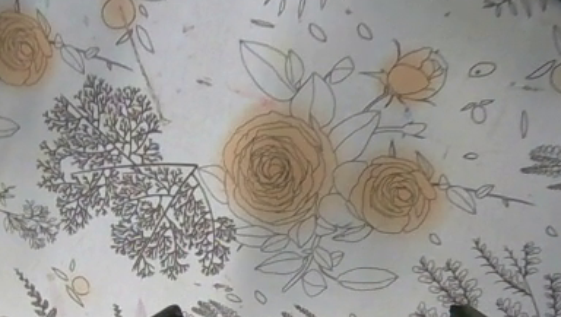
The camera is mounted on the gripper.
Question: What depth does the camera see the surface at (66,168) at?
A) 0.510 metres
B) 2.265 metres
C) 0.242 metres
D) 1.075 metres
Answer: C

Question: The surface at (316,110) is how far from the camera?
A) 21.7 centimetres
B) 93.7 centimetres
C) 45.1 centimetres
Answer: A

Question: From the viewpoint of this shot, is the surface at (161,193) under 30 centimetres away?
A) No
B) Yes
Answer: B

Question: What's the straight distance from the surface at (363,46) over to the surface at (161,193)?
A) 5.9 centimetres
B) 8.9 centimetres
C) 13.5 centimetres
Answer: B

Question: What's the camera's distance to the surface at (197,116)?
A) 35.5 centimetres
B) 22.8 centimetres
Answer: B

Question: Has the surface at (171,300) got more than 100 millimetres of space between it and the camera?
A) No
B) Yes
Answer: B

